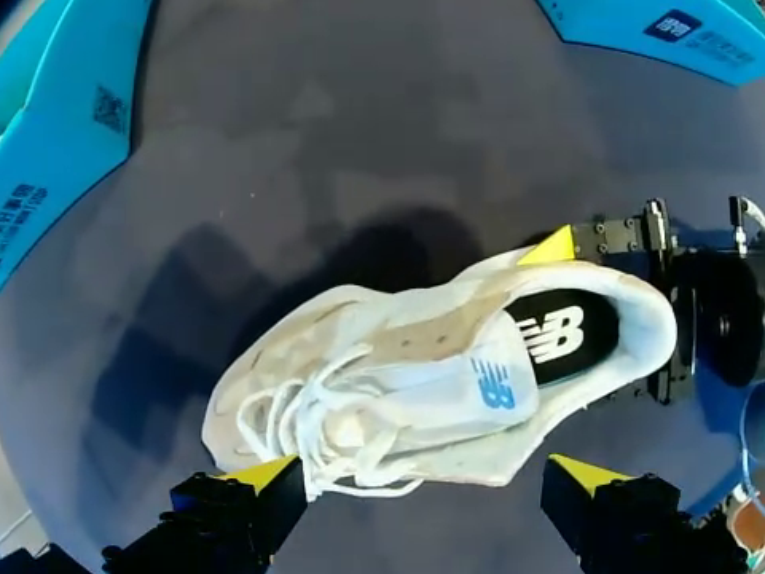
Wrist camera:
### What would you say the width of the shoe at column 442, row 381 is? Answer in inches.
That'd be about 3.7 inches.

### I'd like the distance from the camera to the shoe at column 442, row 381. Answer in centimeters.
Its depth is about 14.1 centimeters.

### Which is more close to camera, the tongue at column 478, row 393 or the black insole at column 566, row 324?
That would be the tongue.

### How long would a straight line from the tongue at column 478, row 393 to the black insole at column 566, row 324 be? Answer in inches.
Somewhere around 3.6 inches.

